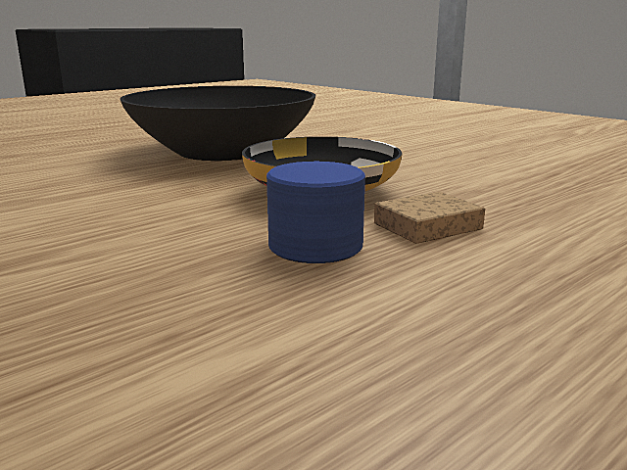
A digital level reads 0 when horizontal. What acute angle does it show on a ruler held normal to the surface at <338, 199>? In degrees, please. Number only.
0
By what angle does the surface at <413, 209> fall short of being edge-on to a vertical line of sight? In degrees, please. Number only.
90
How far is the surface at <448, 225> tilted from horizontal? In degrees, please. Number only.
90
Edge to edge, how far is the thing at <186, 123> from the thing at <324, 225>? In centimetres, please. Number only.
15.3
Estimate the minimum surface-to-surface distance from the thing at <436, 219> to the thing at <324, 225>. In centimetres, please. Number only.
2.4
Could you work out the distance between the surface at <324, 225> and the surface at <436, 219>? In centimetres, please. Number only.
7.2
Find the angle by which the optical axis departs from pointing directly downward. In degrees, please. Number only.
70
